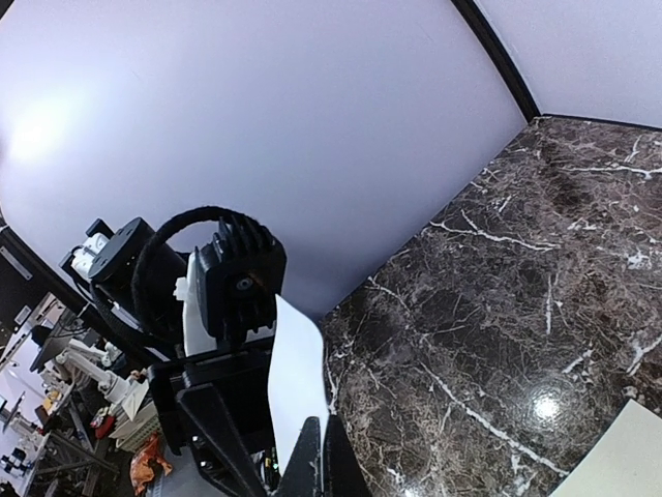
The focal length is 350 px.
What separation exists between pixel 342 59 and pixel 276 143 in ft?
0.65

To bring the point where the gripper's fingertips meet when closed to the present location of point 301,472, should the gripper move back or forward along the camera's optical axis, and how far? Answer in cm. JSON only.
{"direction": "back", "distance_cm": 2.8}

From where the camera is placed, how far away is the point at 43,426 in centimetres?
224.5

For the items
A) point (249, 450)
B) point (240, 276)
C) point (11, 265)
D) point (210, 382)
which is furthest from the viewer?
point (11, 265)

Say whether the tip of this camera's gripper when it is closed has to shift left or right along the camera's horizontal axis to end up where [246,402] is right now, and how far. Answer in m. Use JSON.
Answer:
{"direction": "left", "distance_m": 0.041}

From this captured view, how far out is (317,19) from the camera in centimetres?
55.0

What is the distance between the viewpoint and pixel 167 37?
508mm

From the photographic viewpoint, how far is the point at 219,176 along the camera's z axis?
2.014ft

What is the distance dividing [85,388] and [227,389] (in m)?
3.48

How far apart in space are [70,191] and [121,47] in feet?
0.94

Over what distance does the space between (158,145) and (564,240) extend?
2.178 feet

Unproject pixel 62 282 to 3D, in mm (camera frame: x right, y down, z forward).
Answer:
(-541, 68, 605)

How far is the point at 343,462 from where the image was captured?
0.07 metres

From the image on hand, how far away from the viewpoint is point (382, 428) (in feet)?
1.35

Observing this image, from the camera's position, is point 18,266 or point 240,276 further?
point 18,266

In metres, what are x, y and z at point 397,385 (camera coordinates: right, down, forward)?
(0.103, 0.183, 0.447)

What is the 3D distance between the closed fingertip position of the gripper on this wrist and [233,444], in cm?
6.8

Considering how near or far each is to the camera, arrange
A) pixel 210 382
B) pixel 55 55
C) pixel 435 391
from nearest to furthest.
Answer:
pixel 210 382, pixel 435 391, pixel 55 55

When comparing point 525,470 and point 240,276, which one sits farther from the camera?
point 525,470

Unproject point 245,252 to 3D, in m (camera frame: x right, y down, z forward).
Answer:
(-0.030, 0.001, 0.138)

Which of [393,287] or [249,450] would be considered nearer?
[249,450]

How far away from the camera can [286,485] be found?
0.199 feet

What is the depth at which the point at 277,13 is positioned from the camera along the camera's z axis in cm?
53.3

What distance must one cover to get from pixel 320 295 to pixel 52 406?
3.47m

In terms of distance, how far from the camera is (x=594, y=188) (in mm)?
409

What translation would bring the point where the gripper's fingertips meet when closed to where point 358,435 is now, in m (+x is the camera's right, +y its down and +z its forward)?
(0.050, 0.196, 0.336)

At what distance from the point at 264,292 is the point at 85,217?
0.61 m
